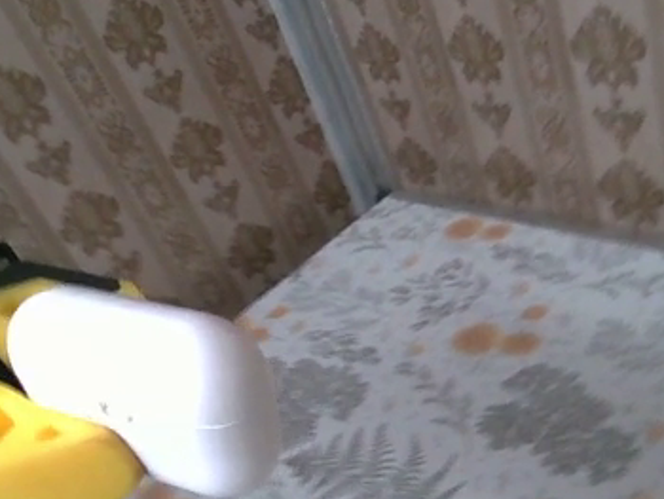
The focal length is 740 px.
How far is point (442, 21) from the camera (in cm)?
70.7
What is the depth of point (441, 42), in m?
0.728
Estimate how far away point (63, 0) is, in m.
0.691
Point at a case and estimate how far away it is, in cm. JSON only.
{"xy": [148, 388], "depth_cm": 14.1}
